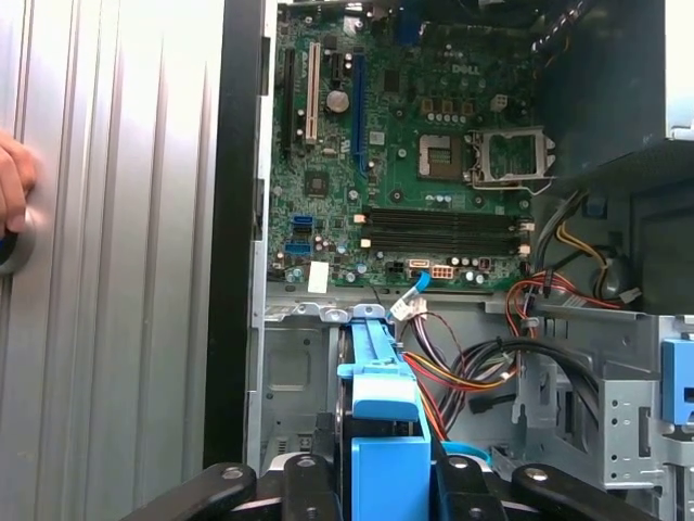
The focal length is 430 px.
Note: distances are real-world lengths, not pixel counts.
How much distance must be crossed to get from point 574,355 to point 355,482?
260 mm

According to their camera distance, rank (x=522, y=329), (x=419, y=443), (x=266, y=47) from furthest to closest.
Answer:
(x=522, y=329), (x=266, y=47), (x=419, y=443)

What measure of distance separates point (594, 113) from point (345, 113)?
7.83 inches

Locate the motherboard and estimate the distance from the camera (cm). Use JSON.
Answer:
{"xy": [423, 163], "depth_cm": 38.4}

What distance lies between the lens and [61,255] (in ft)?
1.220

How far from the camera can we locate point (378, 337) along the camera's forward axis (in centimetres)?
17.7

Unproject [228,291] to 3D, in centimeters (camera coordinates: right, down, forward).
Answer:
(-5.8, 1.2, 21.1)

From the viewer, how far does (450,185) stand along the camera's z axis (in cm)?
38.7

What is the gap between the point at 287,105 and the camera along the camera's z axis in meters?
0.373

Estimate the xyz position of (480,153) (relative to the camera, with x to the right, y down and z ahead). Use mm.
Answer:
(120, -101, 384)

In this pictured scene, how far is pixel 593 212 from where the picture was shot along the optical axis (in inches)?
16.07

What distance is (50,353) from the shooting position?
368 millimetres

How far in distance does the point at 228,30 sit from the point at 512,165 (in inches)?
10.70

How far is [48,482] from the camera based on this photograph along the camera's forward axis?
364 millimetres

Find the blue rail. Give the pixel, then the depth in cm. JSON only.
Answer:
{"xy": [378, 397], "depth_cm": 11.6}

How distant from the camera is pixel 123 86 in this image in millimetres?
383

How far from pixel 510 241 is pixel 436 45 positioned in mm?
192

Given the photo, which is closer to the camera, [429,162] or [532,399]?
[532,399]

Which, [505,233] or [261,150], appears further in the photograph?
[505,233]
